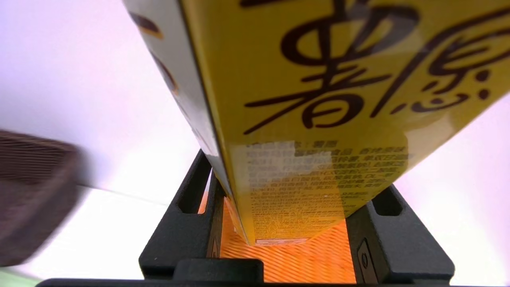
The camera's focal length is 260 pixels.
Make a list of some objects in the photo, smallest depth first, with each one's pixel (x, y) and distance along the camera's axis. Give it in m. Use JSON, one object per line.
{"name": "orange mat", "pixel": [326, 258], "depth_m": 0.386}
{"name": "brown basket", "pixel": [38, 188], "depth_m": 0.466}

